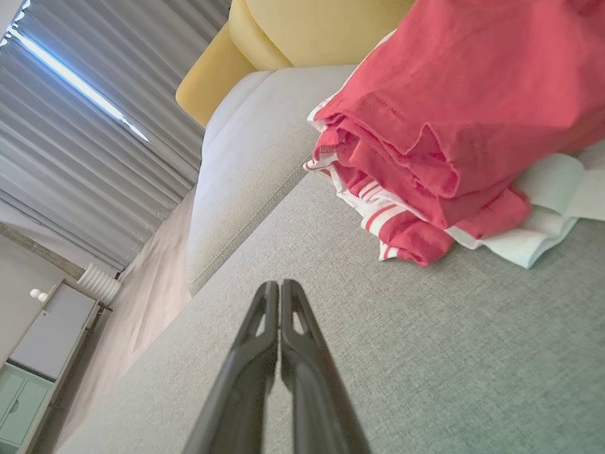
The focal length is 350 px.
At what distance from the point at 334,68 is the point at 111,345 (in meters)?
2.26

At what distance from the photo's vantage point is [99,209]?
3.60m

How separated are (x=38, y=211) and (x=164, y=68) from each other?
1.99m

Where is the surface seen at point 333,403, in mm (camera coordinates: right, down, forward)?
(6, 33, 61)

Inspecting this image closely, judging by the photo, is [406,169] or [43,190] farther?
[43,190]

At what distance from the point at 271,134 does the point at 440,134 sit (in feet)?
1.97

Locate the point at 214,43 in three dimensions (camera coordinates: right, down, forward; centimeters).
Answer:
(-63.3, -130.7, 256.5)

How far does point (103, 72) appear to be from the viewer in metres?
3.17

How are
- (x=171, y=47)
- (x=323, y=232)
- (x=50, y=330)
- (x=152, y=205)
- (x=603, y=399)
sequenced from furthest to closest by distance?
(x=152, y=205), (x=171, y=47), (x=50, y=330), (x=323, y=232), (x=603, y=399)

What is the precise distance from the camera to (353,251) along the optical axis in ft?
0.79

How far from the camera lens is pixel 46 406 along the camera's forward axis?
185.8cm

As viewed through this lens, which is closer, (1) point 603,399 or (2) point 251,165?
(1) point 603,399

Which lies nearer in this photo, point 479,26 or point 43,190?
point 479,26

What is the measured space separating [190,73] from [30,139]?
1.93 metres

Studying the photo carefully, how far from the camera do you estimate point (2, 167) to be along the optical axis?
10.624 feet

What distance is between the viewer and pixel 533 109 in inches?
6.22

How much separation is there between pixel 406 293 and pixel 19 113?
4.16 metres

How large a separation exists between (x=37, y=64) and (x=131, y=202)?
1.45 m

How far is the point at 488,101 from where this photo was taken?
0.17m

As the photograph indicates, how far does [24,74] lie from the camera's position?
9.956 ft

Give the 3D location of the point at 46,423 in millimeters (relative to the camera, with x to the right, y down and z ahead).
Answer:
(-1863, 1423, 2209)

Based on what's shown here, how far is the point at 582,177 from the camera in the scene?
0.16m

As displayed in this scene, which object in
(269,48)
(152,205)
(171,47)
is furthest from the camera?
(152,205)
